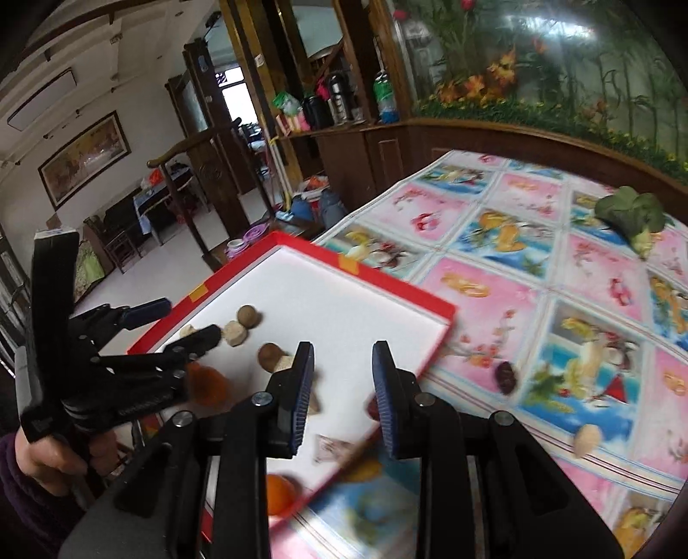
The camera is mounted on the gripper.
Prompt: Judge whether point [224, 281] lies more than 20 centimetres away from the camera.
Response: yes

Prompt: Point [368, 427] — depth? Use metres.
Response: 0.17 metres

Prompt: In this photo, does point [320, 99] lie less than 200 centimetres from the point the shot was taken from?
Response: yes

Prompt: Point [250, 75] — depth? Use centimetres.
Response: 158 centimetres

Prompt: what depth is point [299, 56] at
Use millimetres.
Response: 1531 millimetres

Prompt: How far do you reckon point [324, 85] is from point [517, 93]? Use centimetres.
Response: 129 centimetres

